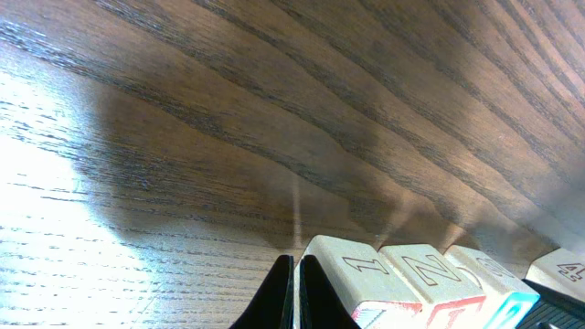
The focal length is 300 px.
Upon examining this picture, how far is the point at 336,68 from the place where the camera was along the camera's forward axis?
3.25 inches

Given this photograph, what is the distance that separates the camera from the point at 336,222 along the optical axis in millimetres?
108

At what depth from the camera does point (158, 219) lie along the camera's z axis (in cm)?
8.2

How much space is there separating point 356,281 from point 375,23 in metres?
0.074

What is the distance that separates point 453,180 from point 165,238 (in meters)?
0.111

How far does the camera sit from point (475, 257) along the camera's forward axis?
14.0 centimetres

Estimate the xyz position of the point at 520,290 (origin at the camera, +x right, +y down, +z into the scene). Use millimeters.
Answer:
(95, 53, 124)

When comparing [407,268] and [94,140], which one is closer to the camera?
[94,140]

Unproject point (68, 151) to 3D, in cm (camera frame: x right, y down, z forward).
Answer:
(-5.1, -0.3, 6.7)

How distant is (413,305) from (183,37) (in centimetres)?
9.7

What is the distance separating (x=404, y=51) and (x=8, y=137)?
101 millimetres

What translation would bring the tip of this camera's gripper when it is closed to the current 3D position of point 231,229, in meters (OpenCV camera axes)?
(-0.019, -0.014, -0.003)

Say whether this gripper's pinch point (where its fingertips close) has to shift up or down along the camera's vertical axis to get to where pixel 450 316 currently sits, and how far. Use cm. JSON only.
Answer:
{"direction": "down", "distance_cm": 2.0}

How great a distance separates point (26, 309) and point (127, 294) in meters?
0.023

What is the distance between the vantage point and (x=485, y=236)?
15.3cm

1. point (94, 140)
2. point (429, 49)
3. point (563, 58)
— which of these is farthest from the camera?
point (563, 58)

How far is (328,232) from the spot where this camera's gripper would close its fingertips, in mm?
21

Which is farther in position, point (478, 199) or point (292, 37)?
point (478, 199)

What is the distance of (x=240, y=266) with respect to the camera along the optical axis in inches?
3.94

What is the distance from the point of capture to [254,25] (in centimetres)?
7.0

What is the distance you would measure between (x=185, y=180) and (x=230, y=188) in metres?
0.013

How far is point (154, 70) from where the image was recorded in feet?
0.218

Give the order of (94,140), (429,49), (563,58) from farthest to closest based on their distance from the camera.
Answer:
(563,58) > (429,49) > (94,140)

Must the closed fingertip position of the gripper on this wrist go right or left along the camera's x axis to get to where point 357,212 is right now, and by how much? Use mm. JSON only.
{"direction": "right", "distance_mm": 24}

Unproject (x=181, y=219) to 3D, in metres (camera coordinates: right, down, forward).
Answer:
(-0.032, 0.016, 0.084)

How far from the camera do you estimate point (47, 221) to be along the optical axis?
71 millimetres

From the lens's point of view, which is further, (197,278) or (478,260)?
(478,260)
